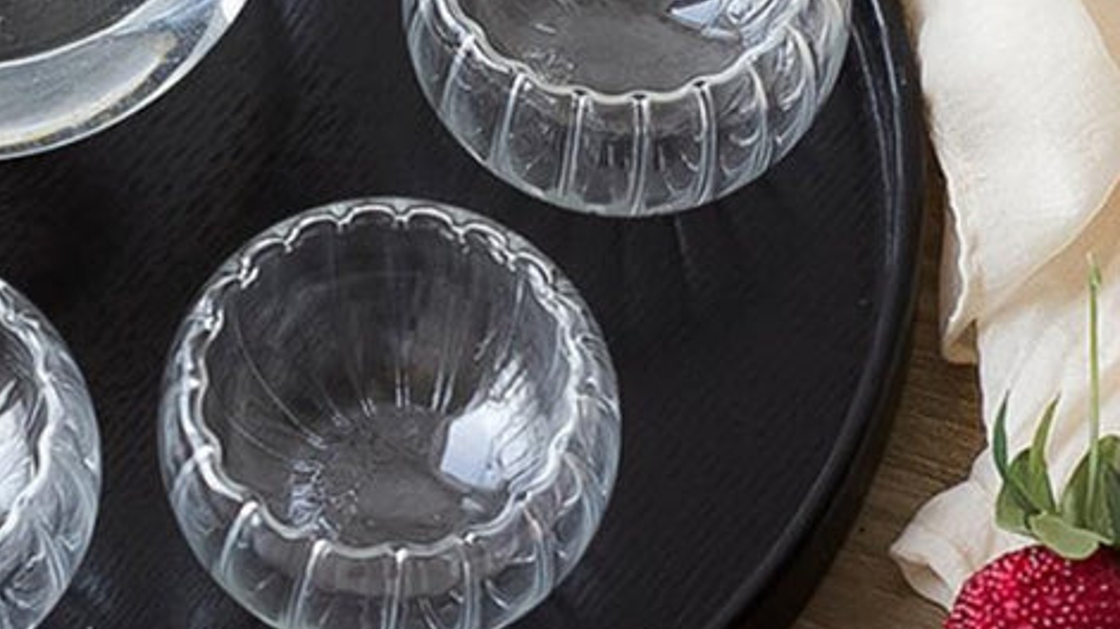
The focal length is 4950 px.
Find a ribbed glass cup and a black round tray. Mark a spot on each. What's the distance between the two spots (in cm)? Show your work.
Ribbed glass cup: pixel (389, 425), depth: about 81.8 cm
Black round tray: pixel (122, 234), depth: about 82.7 cm
Gap in the image plane: about 5.4 cm
Depth gap = 82.7 - 81.8 = 0.9 cm
Straight-line distance = sqrt(gap in the image plane^2 + depth gap^2) = sqrt(5.4^2 + 0.9^2) = 5.5 cm
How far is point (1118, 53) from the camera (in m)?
0.849
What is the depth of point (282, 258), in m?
0.814
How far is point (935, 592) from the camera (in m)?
0.799
